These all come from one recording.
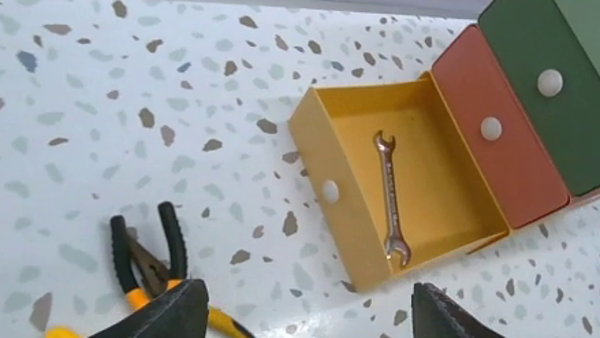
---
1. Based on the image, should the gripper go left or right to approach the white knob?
right
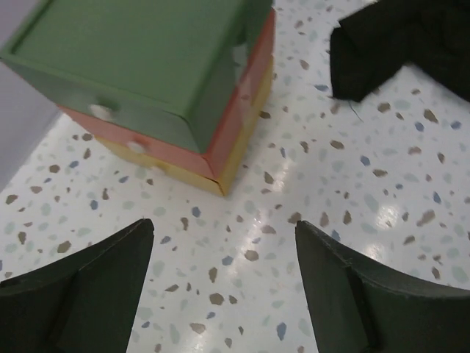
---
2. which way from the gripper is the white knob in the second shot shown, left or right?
left
